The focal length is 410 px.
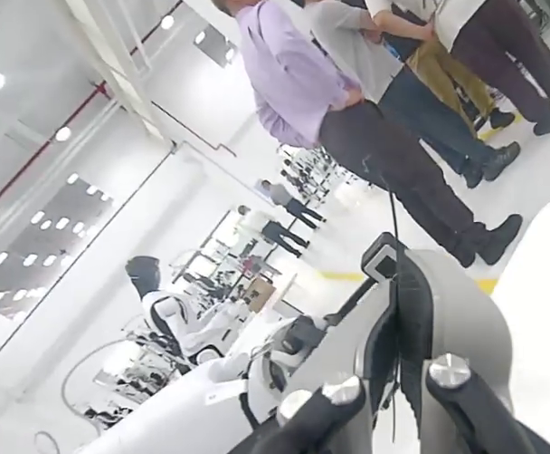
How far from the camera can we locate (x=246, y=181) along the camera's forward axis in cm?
714.9

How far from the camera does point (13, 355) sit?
21.493ft

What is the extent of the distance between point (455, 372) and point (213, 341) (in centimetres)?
305.7

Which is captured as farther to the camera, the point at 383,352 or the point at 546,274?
the point at 546,274

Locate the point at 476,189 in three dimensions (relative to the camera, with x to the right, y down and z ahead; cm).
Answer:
(143.4, -27.9, 267.1)

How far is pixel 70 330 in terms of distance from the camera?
664.6 cm

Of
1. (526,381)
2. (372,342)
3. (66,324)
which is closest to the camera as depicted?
(372,342)

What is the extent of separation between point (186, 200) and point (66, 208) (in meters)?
1.542

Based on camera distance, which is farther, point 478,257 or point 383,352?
point 478,257

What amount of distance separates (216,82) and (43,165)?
2.670 metres

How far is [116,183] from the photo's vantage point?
7203 millimetres

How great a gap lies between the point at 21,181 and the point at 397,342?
738.5 cm

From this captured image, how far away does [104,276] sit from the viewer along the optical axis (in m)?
6.827

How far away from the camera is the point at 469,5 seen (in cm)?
204.2

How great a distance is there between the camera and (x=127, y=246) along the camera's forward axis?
6979mm

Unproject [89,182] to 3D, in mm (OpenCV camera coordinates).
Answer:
(-2539, -575, 7152)

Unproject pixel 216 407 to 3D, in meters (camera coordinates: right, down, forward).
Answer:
(-0.045, 0.150, 0.346)

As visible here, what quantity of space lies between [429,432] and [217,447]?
1.045 ft

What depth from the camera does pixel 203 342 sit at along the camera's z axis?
9.578ft

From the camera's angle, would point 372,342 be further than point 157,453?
No

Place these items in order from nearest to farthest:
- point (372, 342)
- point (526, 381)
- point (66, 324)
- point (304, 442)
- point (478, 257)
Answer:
1. point (304, 442)
2. point (372, 342)
3. point (526, 381)
4. point (478, 257)
5. point (66, 324)

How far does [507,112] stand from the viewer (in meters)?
2.964

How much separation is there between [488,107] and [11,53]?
5272mm
